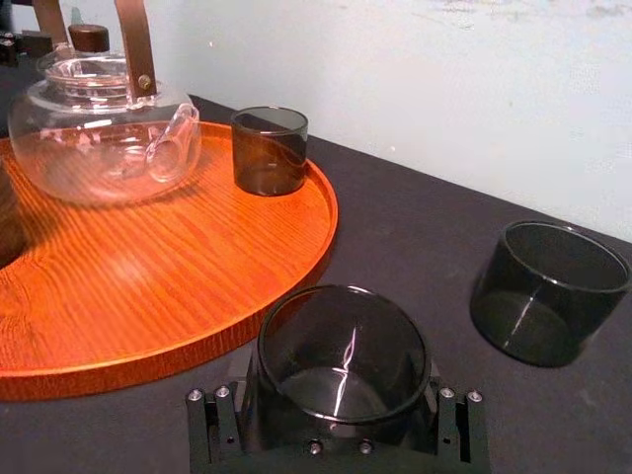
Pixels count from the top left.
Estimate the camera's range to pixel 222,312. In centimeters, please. 22.8 centimeters.
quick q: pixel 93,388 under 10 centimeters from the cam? No.
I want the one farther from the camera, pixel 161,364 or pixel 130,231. Pixel 130,231.
